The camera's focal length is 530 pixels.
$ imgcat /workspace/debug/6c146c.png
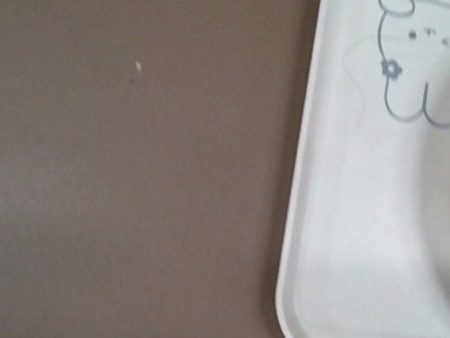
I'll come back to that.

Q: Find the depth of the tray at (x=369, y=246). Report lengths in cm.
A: around 23.6cm
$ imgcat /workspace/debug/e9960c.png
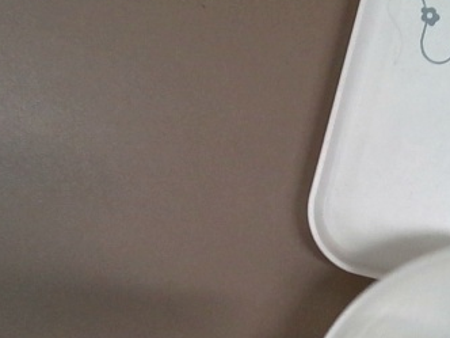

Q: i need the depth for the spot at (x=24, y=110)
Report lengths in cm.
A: around 29.0cm
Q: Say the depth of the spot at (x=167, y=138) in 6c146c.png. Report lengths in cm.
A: around 24.5cm
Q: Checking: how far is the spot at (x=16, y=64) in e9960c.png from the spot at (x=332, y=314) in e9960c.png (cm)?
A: around 20.9cm
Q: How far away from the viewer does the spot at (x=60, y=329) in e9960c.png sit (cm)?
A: around 28.1cm
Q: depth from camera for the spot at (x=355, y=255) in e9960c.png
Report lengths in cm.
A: around 27.5cm
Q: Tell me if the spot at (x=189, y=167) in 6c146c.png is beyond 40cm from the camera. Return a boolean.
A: false
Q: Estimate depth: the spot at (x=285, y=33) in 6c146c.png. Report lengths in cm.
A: around 25.4cm
